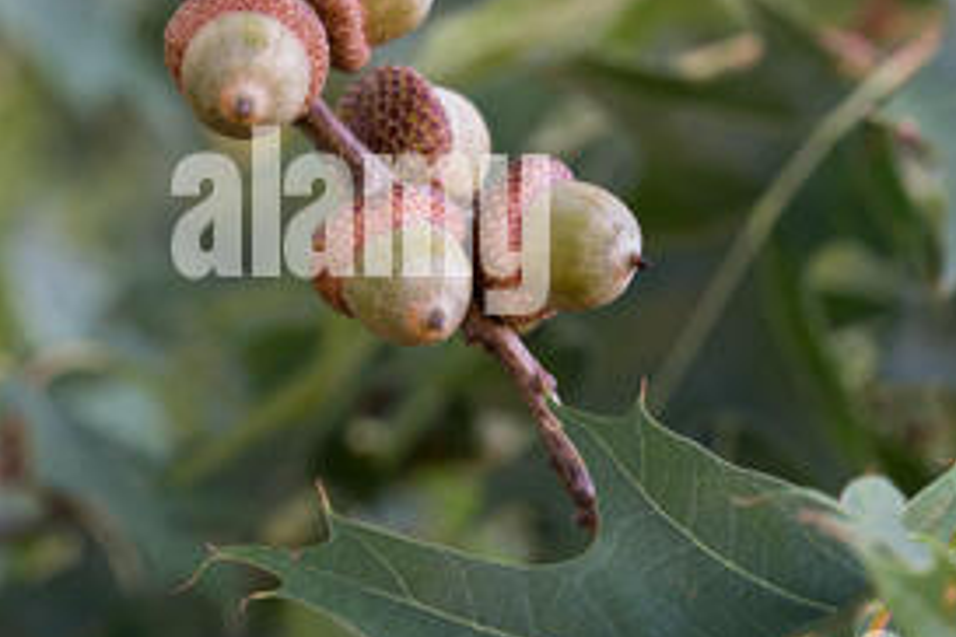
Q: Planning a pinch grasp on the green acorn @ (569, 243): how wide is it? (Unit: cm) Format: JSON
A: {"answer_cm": 1.5}
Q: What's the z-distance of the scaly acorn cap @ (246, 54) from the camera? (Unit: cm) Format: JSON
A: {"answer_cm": 28.5}
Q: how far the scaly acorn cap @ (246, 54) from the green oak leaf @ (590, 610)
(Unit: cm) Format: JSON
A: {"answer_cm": 7.0}
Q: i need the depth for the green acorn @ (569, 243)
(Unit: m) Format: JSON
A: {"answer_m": 0.297}
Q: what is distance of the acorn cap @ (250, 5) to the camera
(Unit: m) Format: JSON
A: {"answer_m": 0.289}
